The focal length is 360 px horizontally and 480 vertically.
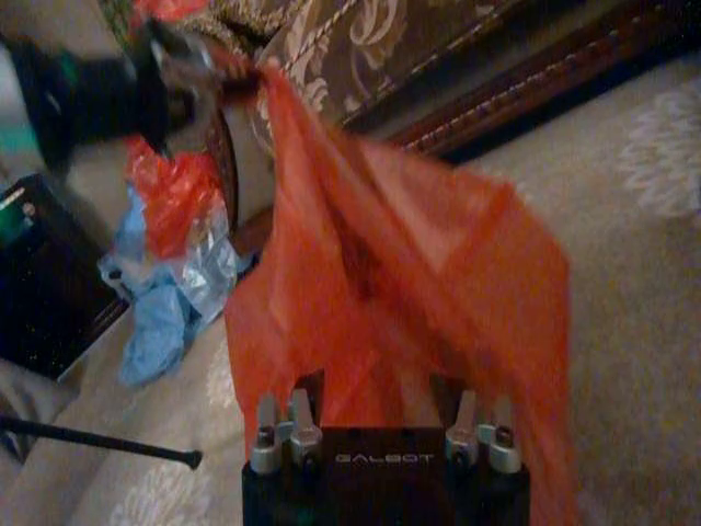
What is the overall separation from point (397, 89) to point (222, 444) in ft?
2.40

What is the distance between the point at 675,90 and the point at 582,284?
1.452ft

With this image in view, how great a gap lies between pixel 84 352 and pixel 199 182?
3.947ft

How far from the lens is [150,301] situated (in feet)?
4.01

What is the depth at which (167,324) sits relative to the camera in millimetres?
1187

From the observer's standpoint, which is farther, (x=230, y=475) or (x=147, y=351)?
(x=147, y=351)

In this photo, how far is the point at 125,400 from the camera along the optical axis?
122.4 centimetres

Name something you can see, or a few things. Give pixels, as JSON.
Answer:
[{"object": "bag", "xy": [382, 275]}]

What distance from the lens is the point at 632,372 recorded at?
0.47 meters

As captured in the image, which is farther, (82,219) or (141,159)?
(82,219)

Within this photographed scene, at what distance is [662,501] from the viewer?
0.39 metres

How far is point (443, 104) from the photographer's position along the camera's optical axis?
2.947 ft

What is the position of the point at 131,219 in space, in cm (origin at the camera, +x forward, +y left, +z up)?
(146.4, 92.3, 15.5)

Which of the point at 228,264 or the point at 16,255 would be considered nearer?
the point at 228,264

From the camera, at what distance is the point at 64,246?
1821 millimetres

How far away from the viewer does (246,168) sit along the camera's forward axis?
1063mm

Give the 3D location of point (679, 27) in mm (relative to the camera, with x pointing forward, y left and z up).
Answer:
(733, -670, 374)

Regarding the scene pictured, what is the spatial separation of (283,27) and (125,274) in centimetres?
89.7
